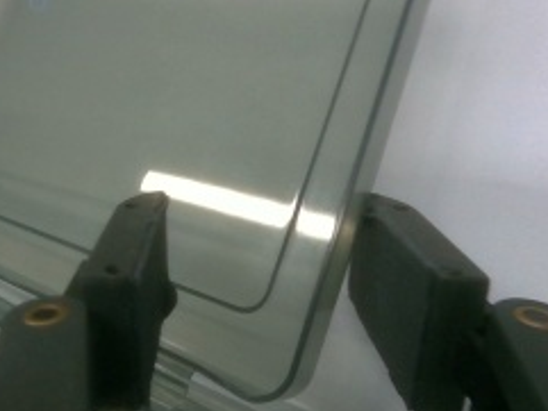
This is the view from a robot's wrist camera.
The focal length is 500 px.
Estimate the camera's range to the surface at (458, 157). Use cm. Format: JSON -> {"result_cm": 12.0}
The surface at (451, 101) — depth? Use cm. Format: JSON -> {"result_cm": 12.4}
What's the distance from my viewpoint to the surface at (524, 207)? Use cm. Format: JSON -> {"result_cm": 11.2}
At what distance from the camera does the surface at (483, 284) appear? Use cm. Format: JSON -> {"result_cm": 7.2}
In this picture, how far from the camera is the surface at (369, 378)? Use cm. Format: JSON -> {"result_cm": 11.3}
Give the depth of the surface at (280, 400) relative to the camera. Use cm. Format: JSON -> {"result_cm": 10.3}
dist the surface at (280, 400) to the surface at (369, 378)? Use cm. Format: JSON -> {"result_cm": 2.2}
